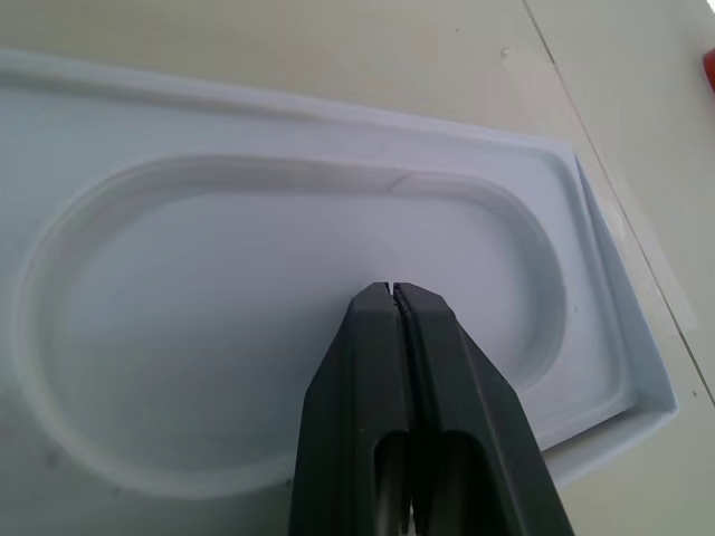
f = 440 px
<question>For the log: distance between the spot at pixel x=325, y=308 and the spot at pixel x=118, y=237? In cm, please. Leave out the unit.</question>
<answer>4.3</answer>
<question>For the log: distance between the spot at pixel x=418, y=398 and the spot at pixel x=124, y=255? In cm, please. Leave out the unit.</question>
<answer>6.0</answer>
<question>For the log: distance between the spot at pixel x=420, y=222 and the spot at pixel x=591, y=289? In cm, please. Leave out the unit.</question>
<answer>6.8</answer>
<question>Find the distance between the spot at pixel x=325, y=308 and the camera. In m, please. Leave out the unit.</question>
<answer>0.097</answer>
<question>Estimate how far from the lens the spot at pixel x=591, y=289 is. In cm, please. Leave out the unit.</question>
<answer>14.3</answer>
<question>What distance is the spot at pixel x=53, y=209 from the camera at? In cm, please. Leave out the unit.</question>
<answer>7.4</answer>
